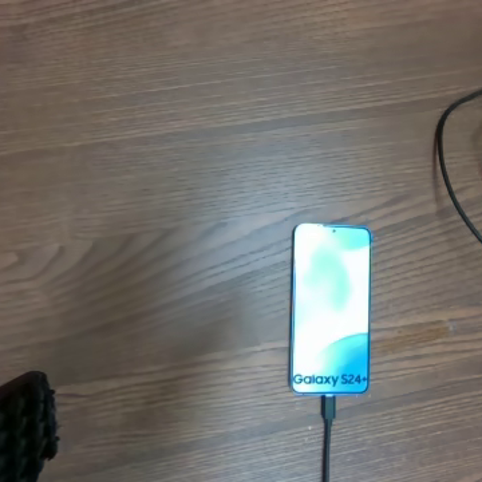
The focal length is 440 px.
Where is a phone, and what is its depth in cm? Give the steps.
Location: (331, 299)
Endpoints: (329, 393), (332, 225)
Size in pixels = sqrt((332 - 329)**2 + (393 - 225)**2) = 168 px
Real size ~ 15.7 cm
Depth = focal length * real size / size in pixels = 440 * 15.7 / 168 = 41.1 cm
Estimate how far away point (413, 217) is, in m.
0.439
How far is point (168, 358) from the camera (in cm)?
39.5
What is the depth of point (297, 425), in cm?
40.6
